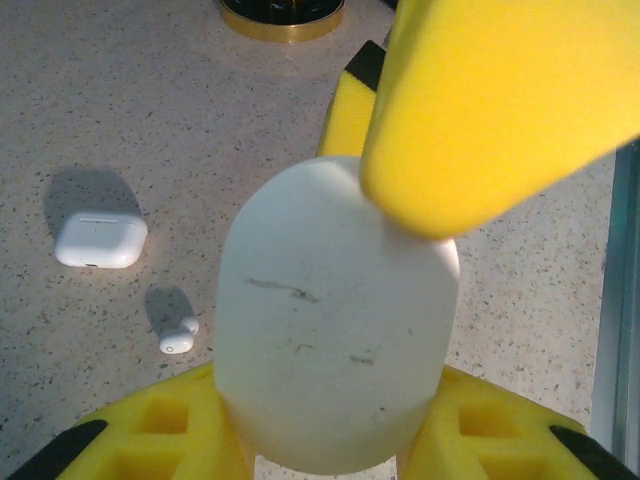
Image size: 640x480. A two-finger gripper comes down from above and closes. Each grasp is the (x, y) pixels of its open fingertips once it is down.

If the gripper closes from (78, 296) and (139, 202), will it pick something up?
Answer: Yes

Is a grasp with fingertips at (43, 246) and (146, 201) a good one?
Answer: No

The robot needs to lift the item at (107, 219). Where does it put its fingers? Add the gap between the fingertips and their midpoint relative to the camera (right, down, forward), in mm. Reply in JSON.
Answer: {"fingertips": [[95, 291], [116, 205]], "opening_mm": 74, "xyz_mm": [-156, 5, 283]}

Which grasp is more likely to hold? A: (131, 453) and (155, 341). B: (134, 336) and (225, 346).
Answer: B

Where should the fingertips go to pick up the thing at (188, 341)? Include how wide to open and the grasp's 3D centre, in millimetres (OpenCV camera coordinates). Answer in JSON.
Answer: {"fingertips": [[169, 388], [191, 292]], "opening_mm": 64, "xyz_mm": [-90, 64, 252]}

